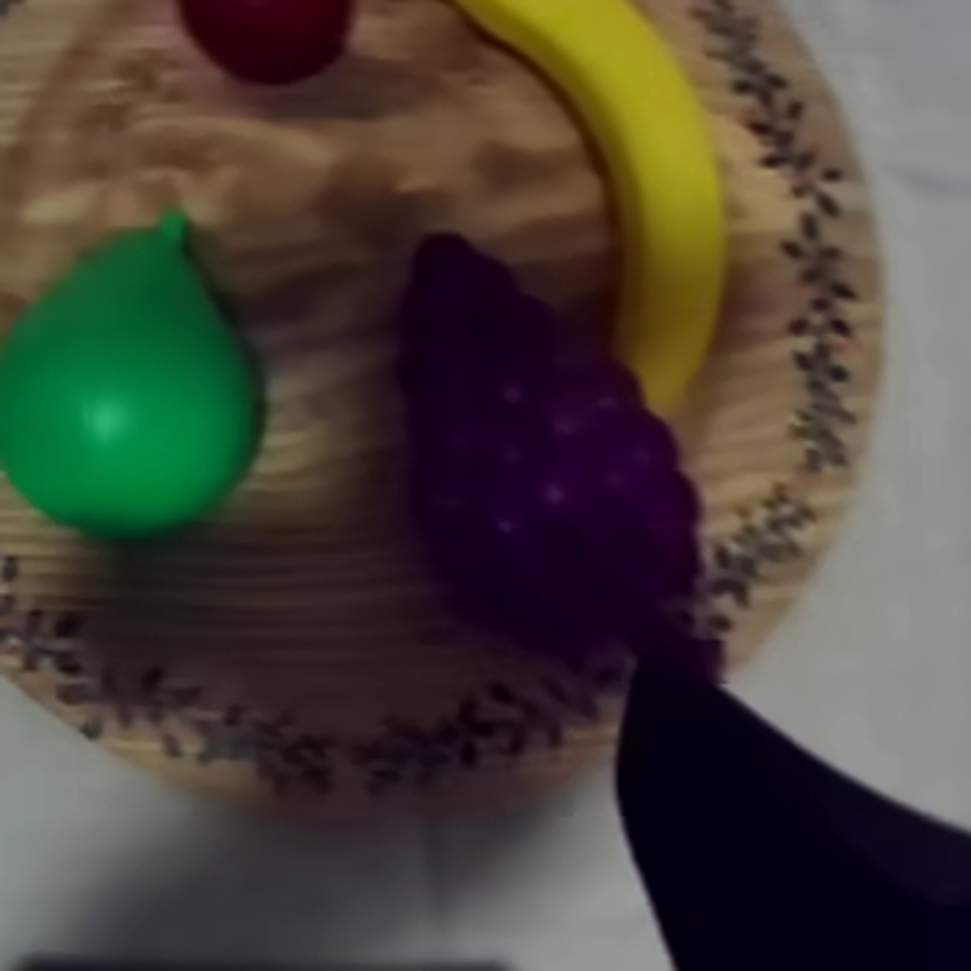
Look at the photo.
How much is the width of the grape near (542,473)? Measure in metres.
Just about 0.061 m.
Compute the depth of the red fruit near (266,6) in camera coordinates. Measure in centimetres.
Close to 25.9 cm.
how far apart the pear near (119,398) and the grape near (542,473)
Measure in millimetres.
96 mm or so.
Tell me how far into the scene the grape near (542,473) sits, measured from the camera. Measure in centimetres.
Somewhere near 24.4 cm.
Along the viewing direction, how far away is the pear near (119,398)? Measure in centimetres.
The camera is 23.1 cm from the pear near (119,398).
